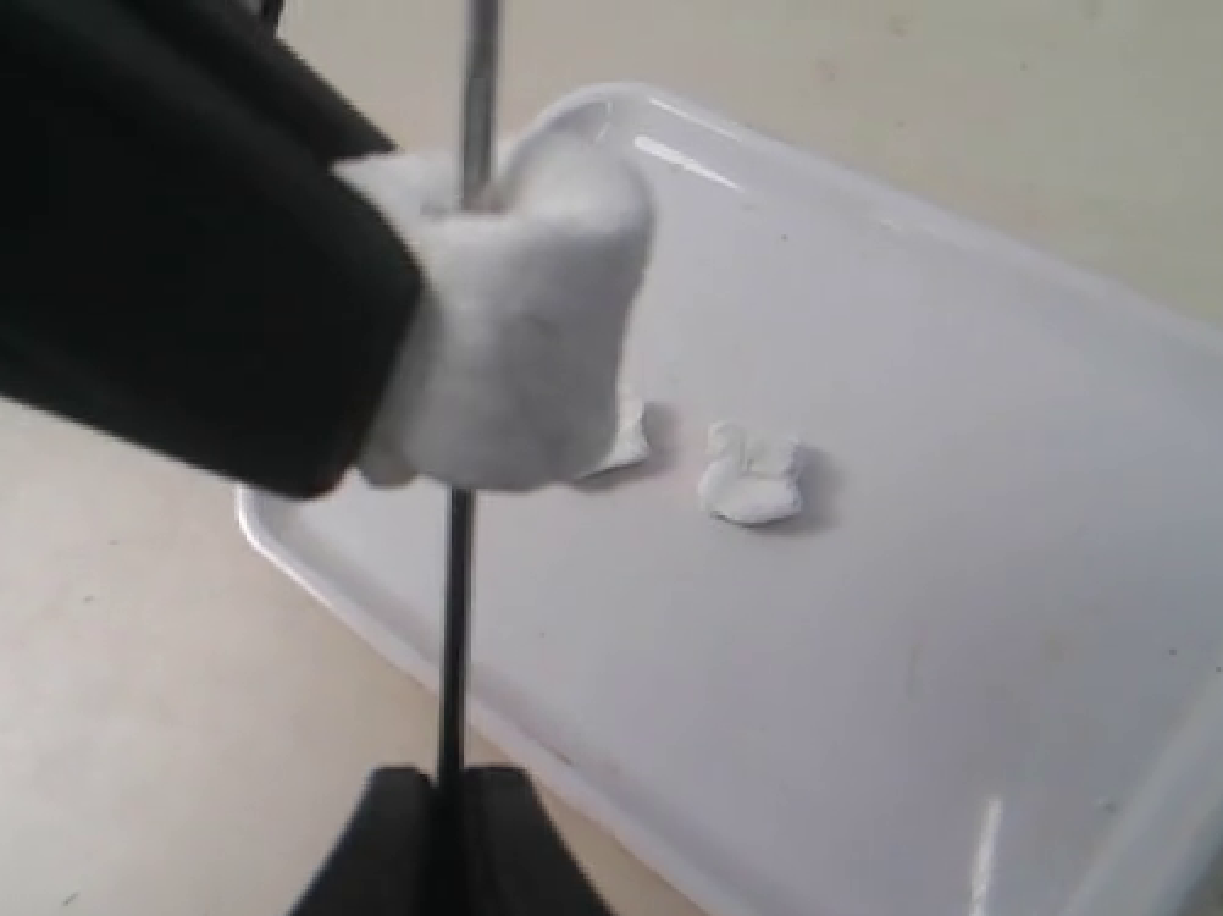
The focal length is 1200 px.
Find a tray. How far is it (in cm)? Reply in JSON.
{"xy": [1048, 736], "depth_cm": 28.3}
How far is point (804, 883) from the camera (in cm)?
28.3
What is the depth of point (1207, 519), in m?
0.29
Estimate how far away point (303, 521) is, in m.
0.36
